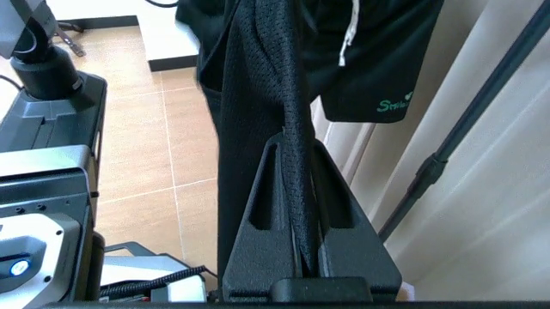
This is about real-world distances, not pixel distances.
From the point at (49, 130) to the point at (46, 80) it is 9.0 cm.
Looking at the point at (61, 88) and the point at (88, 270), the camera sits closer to the point at (88, 270).
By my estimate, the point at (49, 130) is 46.0 cm from the camera.
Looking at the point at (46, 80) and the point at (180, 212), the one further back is the point at (180, 212).
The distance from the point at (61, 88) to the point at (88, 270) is 32.6 cm.
